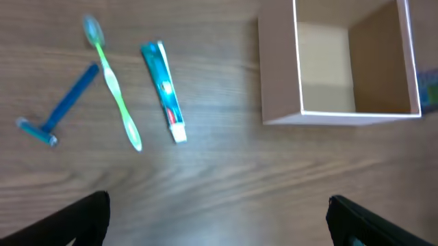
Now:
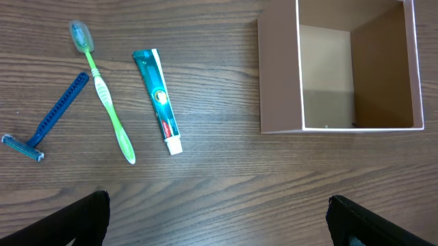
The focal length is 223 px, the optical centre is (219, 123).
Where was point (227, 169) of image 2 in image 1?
[230, 158]
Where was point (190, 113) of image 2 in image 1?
[194, 103]
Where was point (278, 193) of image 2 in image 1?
[280, 183]
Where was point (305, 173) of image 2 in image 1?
[306, 164]
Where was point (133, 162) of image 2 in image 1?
[139, 149]
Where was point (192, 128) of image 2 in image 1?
[196, 118]
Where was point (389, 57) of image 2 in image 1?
[384, 50]
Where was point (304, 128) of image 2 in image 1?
[303, 112]
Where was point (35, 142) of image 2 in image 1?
[48, 128]
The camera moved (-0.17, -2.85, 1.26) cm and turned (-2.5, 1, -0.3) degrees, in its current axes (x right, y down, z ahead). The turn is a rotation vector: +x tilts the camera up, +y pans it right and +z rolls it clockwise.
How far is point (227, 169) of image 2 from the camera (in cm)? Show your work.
Same point in image 1: (230, 158)
Lens distortion: small
Without the rotation = (230, 158) rotated by (2.5, -1, 0.3) degrees = (226, 148)
Shift in y = 148 - 169 = -21 px
Pixels from centre = 148 - 123 = 25 px
Depth = (focal length * move down - pixels from centre * move ahead) / shift = (223 * (-2.85) - 25 * 1.26) / (-21) = (-635.55 - 31.5) / (-21) = -667.05 / (-21) = 31.8 cm
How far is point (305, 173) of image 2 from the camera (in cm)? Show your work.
Same point in image 1: (306, 164)
Lens distortion: small
Without the rotation = (306, 164) rotated by (2.5, -1, 0.3) degrees = (301, 154)
Shift in y = 154 - 173 = -19 px
Pixels from centre = 154 - 123 = 31 px
Depth = (focal length * move down - pixels from centre * move ahead) / shift = (223 * (-2.85) - 31 * 1.26) / (-19) = (-635.55 - 39.06) / (-19) = -674.61 / (-19) = 35.5 cm
